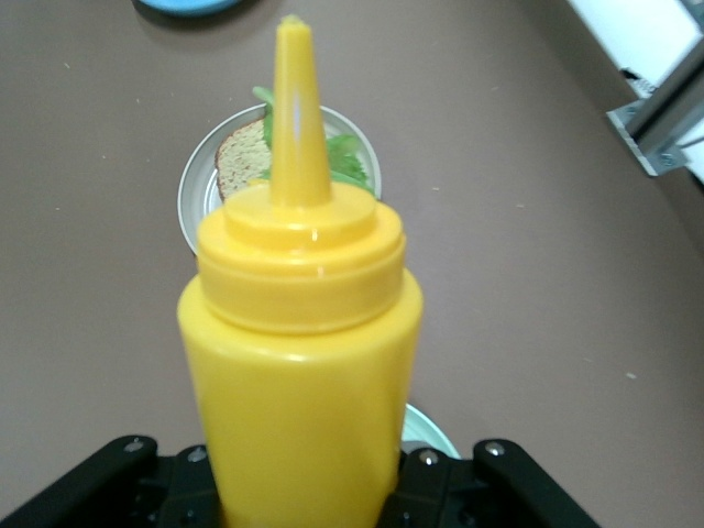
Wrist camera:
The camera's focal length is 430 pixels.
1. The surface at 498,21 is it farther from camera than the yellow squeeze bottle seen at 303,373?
Yes
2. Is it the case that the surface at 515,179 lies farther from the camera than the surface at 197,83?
No
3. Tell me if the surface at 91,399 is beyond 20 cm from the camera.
Yes
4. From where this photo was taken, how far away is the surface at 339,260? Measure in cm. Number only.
7.6
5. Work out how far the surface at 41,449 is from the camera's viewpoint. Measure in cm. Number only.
38.4
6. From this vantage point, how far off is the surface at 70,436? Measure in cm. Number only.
38.6
